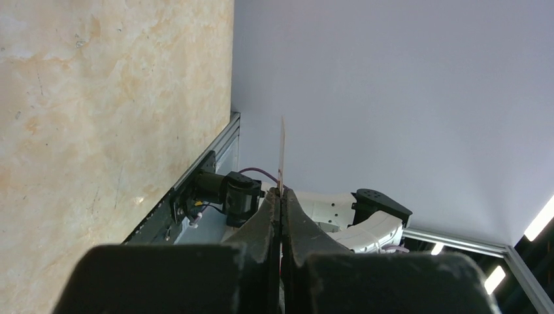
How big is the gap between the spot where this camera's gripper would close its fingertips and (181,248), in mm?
117

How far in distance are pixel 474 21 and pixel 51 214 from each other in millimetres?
840

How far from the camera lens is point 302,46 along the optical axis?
72.9cm

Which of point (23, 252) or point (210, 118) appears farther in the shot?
point (210, 118)

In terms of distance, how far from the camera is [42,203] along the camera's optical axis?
258mm

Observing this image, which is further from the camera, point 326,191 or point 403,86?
point 326,191

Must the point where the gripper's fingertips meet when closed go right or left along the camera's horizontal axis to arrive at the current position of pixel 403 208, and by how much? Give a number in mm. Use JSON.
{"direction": "right", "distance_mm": 236}

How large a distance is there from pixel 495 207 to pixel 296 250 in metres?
1.027

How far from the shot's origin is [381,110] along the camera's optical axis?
772mm

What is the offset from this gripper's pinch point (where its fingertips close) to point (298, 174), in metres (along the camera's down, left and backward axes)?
(0.037, -0.054, -0.772)

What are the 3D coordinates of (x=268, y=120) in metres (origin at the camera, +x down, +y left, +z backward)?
(-0.109, 0.038, -0.850)

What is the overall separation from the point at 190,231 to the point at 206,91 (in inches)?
12.23

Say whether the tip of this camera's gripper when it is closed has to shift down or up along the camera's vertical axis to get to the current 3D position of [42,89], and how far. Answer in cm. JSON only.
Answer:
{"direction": "up", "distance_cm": 7.7}

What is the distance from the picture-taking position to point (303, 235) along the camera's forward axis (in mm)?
85

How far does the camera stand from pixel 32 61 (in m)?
0.225

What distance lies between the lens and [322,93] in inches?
30.69

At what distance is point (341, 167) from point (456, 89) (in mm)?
371

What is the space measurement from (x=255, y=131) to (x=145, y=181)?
1.587ft

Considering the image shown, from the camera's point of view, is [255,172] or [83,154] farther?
[255,172]

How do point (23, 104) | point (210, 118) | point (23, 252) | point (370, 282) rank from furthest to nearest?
point (210, 118), point (23, 252), point (23, 104), point (370, 282)

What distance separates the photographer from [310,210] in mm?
570

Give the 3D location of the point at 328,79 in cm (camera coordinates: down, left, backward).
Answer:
(-20.8, -12.7, -75.8)

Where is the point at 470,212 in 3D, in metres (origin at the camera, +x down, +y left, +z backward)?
(0.175, -0.591, -0.877)

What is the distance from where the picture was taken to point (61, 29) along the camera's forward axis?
243 mm

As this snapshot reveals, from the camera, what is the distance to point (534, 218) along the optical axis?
0.850m

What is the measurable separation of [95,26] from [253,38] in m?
0.508

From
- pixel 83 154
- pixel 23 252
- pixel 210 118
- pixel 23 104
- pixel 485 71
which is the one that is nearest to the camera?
pixel 23 104
